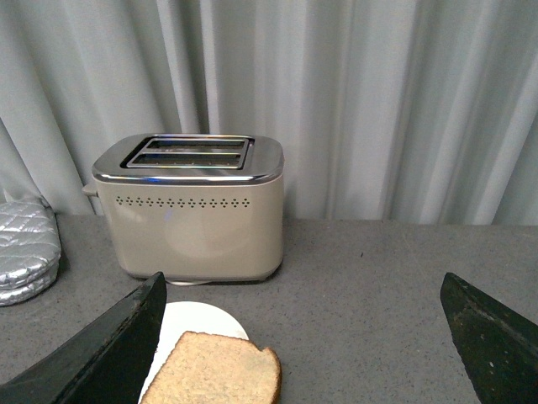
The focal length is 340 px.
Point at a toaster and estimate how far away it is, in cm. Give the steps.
Pixel: (193, 202)
Edges: (103, 207), (282, 209)
Span in the image = sqrt((282 - 103)^2 + (209 - 207)^2) = 179 px
True span ≈ 23.5 cm
Depth = focal length * true span / span in the image = 340 * 23.5 / 179 = 44.6 cm
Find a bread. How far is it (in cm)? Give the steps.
Pixel: (215, 369)
Edges: (162, 367), (280, 367)
Span in the image = 280 - 162 = 118 px
True span ≈ 13.3 cm
Depth = focal length * true span / span in the image = 340 * 13.3 / 118 = 38.3 cm
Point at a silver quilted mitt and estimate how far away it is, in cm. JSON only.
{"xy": [30, 248], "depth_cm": 51.0}
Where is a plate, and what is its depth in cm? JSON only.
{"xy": [183, 316], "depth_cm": 43.8}
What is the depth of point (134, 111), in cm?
55.7
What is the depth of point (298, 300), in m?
0.47
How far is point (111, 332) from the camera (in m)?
0.07
